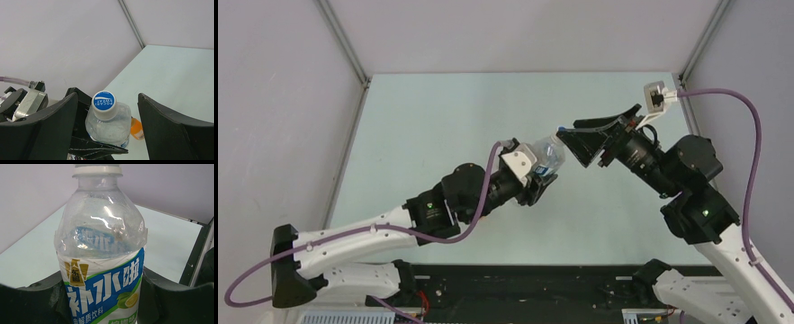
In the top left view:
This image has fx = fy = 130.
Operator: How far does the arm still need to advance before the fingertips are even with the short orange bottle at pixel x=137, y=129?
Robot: Around 3.4 inches.
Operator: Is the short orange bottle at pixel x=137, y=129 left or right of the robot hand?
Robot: Right.
